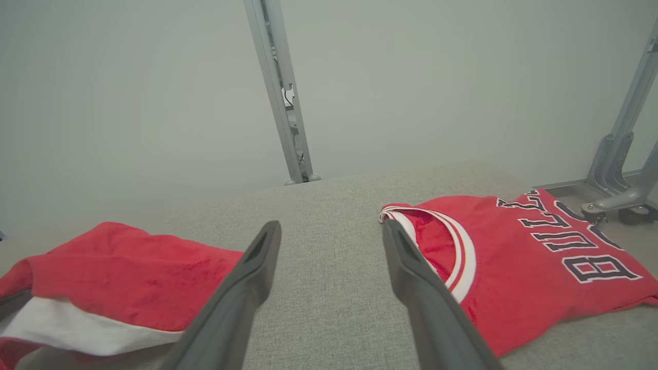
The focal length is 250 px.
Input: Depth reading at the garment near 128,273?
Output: 198 millimeters
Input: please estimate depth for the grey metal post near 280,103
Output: 661 millimeters
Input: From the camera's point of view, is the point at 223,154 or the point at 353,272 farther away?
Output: The point at 223,154
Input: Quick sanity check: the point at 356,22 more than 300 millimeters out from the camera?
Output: Yes
